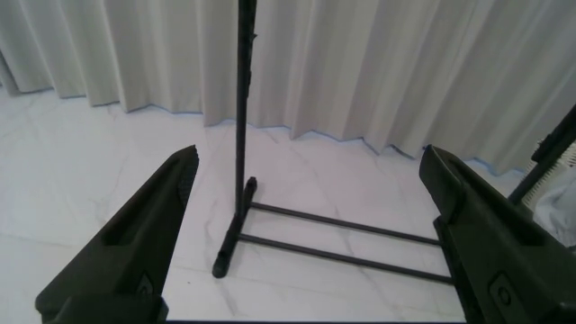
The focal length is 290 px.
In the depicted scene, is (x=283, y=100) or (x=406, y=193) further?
(x=283, y=100)

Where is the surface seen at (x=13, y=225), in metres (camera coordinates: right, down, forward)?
(-0.797, 0.183, 0.832)

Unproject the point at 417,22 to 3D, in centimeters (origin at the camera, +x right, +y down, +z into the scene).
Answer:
(49.1, -53.2, 109.6)

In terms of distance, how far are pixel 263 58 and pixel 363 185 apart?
2.255ft

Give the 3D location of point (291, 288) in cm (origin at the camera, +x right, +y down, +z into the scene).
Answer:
(0.9, 35.1, 80.6)

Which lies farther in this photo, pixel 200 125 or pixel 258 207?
pixel 200 125

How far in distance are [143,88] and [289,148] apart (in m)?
0.761

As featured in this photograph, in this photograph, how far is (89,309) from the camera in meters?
0.103

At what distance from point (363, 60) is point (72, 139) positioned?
123.3 centimetres

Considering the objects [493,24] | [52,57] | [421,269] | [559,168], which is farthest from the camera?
[52,57]

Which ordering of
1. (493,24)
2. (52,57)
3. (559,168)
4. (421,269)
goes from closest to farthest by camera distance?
(559,168) < (421,269) < (493,24) < (52,57)

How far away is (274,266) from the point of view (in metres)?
0.850

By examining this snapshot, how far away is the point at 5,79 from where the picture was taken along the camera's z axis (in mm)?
1308

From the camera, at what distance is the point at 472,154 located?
1.443 m

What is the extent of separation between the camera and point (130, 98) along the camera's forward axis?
4.449ft

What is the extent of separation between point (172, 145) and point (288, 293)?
2.546 feet

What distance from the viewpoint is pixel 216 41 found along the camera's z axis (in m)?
1.210

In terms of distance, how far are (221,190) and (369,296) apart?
60.4cm

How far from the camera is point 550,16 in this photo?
41.91 inches

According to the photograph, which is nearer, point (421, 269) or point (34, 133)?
point (421, 269)

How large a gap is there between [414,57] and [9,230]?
1479mm

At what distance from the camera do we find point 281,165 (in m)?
1.232

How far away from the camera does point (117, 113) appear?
134.9 centimetres
